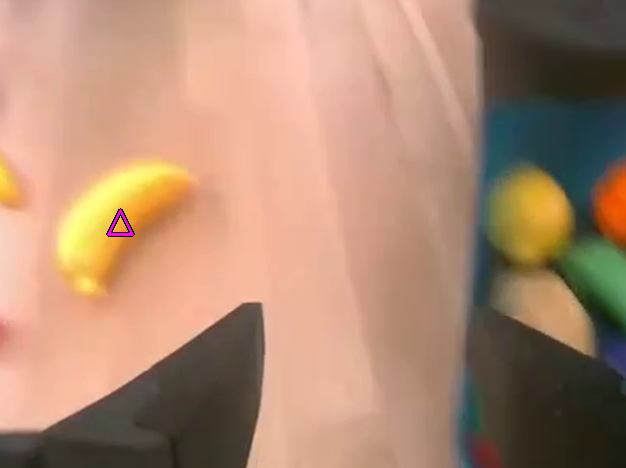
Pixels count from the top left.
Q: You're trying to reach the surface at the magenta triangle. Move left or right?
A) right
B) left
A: B
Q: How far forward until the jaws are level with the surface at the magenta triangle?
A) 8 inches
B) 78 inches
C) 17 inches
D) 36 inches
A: A
